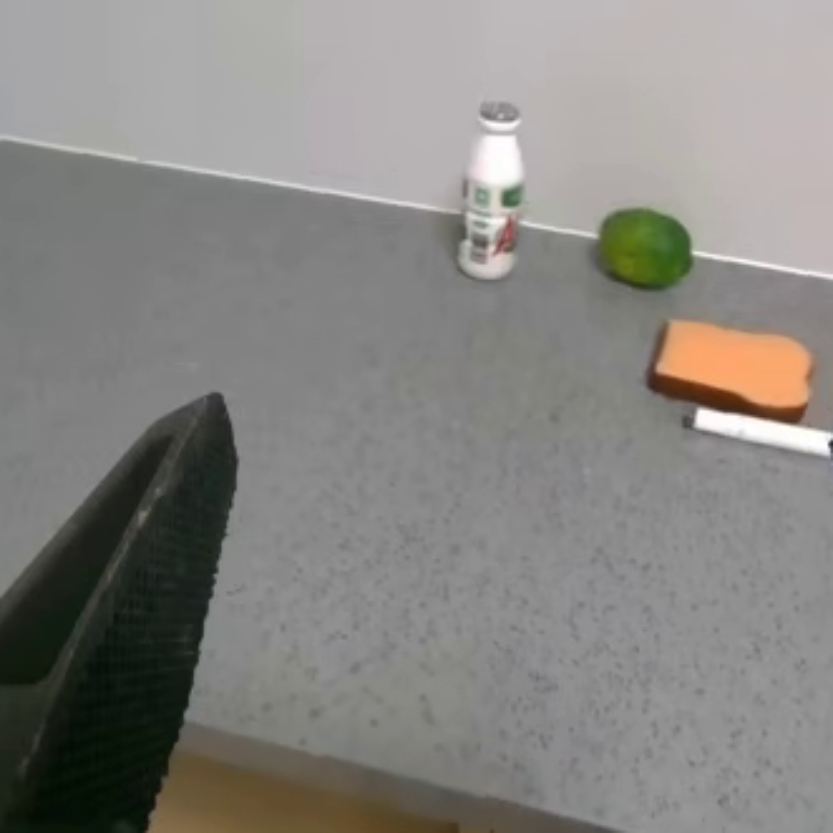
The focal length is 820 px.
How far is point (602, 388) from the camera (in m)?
0.626
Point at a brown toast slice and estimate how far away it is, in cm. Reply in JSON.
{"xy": [728, 368], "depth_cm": 61.7}
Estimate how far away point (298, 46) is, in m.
0.738
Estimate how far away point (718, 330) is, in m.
0.653
